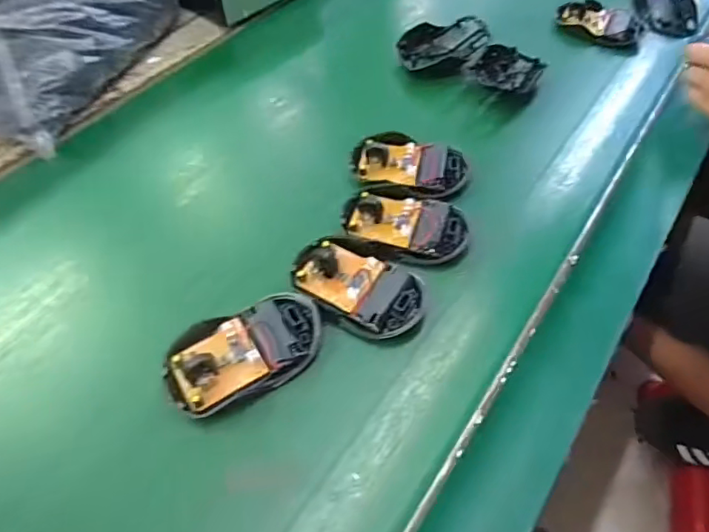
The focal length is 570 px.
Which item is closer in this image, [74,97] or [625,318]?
[625,318]

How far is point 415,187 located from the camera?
0.441 meters

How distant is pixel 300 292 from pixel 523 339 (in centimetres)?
15.3

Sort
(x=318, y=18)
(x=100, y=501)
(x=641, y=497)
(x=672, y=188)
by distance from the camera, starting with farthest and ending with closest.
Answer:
(x=641, y=497)
(x=318, y=18)
(x=672, y=188)
(x=100, y=501)

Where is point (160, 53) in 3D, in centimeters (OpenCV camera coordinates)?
(-18.6, -20.7, 55.9)

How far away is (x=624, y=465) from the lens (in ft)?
3.463

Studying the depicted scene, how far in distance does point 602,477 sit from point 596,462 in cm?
2.7

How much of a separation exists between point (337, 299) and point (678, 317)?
20.57 inches

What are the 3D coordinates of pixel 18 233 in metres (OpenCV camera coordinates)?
(-0.261, -0.027, 0.475)

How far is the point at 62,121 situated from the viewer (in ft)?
1.605

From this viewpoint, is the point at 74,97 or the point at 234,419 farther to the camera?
the point at 74,97

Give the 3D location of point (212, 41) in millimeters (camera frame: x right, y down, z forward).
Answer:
(-145, -234, 589)

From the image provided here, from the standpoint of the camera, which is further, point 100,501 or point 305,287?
point 305,287

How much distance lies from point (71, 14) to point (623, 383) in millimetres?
1130

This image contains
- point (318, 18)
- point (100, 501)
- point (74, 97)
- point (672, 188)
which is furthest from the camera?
point (318, 18)

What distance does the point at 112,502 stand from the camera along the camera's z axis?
13.18 inches

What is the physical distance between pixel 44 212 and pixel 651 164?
51.3 centimetres

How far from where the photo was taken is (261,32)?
0.609 meters

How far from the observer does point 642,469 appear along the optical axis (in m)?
1.043

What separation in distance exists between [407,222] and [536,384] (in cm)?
14.6

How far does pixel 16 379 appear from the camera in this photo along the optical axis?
379 mm

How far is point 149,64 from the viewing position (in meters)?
0.549

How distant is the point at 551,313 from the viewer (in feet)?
1.252
